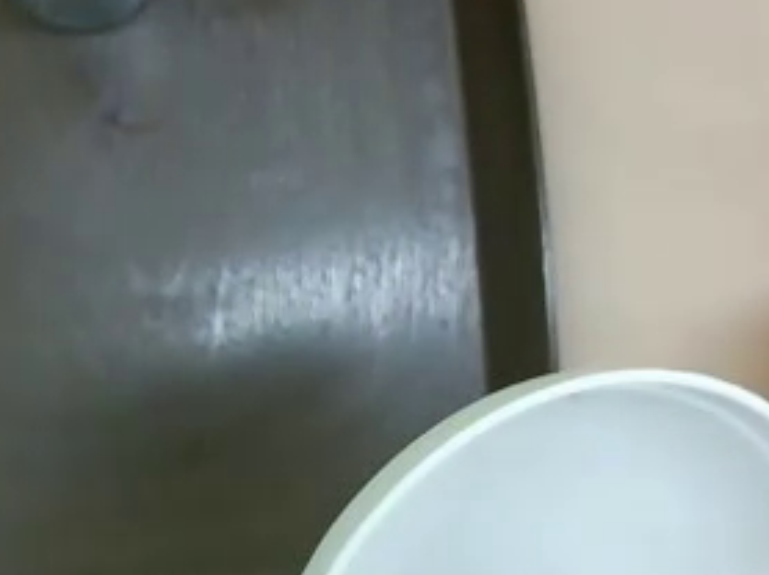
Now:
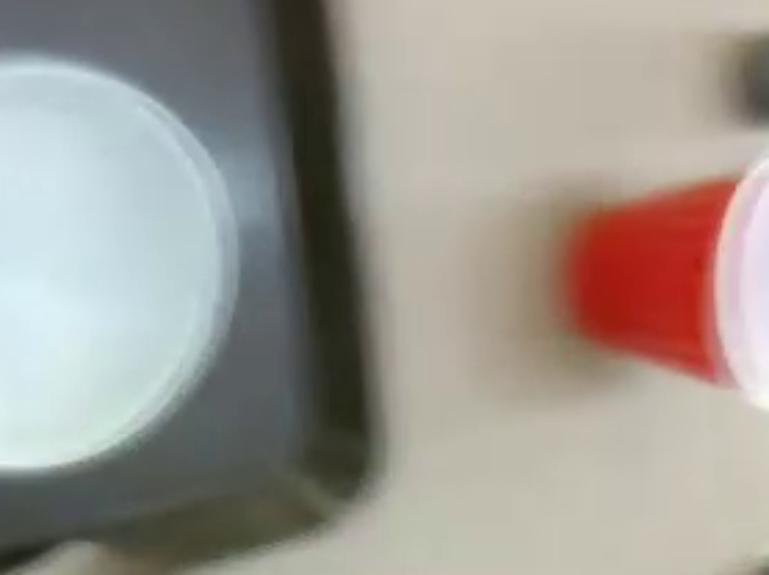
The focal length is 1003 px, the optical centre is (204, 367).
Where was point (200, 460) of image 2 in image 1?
hidden
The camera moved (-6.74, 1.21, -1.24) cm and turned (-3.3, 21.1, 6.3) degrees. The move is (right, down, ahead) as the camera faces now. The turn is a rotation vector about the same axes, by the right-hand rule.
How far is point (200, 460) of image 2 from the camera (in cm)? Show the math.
In image 1: hidden, so can't triangulate
Depth by eye ≈ 37.8 cm
